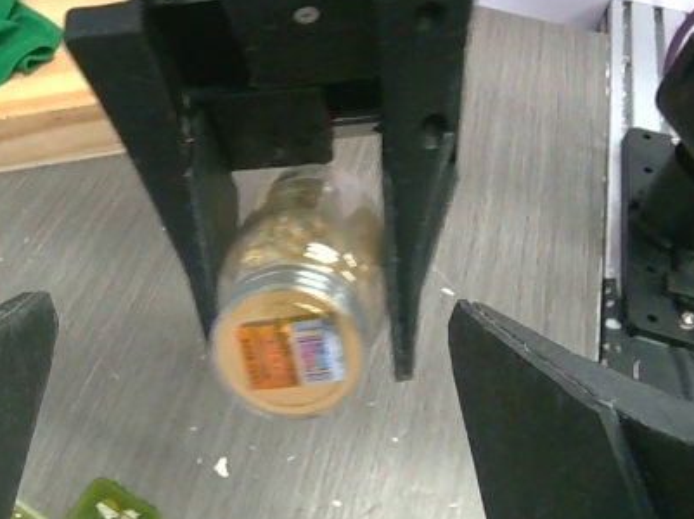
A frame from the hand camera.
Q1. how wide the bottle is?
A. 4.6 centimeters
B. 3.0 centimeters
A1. A

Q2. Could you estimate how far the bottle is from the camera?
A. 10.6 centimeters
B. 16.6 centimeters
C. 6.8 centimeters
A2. B

